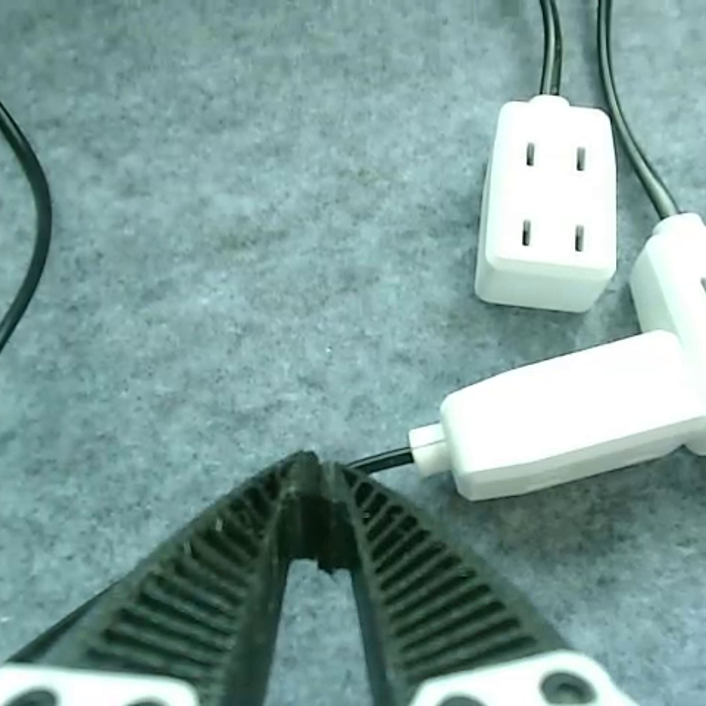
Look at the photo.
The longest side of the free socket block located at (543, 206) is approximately 0.054 m.
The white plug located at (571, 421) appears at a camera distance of 0.128 m.
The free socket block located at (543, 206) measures 0.030 m across.
